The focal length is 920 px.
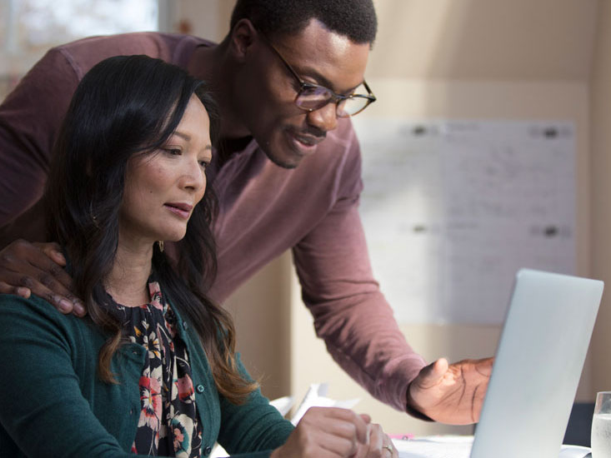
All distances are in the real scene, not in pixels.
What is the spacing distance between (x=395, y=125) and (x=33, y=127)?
1678mm

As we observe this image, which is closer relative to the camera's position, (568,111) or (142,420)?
(142,420)

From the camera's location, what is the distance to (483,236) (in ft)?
9.86

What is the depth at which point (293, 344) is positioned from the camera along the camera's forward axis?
2.88 m

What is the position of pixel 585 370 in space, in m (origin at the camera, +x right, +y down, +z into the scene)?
(0.90, 0.45, 2.98)

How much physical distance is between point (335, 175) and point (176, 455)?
2.71 ft

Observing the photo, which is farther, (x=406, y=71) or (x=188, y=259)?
(x=406, y=71)

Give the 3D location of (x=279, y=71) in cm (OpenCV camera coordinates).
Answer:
(-4, -26, 151)

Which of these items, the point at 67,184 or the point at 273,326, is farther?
the point at 273,326

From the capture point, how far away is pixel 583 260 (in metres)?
3.01

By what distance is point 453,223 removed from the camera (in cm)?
300

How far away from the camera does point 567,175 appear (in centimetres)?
304

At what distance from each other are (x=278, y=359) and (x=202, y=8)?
3.94 feet

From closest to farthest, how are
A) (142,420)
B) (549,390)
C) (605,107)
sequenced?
(549,390)
(142,420)
(605,107)

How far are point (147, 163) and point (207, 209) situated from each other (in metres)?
0.25

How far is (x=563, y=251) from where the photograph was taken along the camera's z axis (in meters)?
3.01

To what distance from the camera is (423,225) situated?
9.83 feet

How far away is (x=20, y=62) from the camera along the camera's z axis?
3.14m

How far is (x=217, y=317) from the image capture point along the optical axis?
1.30 meters

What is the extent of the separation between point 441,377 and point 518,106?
1904 millimetres

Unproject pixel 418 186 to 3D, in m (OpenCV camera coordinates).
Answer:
(0.37, -0.14, 3.00)

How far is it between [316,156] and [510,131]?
1.40 metres

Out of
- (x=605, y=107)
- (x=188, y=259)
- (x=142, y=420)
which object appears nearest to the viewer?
(x=142, y=420)
